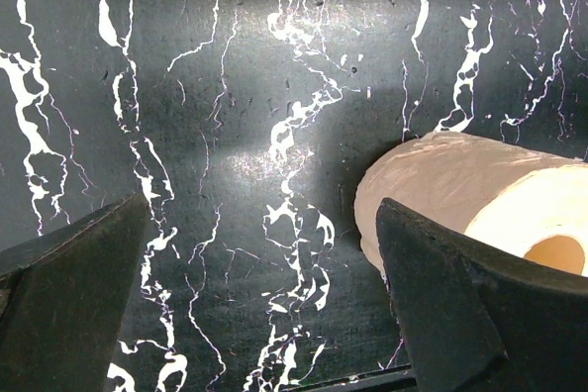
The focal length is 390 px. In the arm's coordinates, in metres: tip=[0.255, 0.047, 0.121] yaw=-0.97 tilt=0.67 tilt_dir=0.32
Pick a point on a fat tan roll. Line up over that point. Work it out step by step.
Fat tan roll: pixel (519, 199)
Going straight down, the gripper lands at: (226, 149)
Gap right in the image ≈ 0.120 m
Gap up in the image ≈ -0.006 m
Image right, in the arm's axes = (cos(yaw), sin(yaw)) = (cos(-0.97), sin(-0.97)) = (0.565, -0.825)
Image up, in the arm's axes = (-sin(yaw), cos(yaw)) = (0.825, 0.565)
Move = gap right × image right + gap up × image up = 0.120 × (0.565, -0.825) + (-0.006) × (0.825, 0.565) = (0.063, -0.102) m
New position = tip + move = (0.255, 0.047) + (0.063, -0.102) = (0.318, -0.055) m
Distance to move = √(0.063² + (-0.102)²) = 0.120 m
Lined up before the move (within 0.02 m)? 0.120 ≥ 0.02, so no
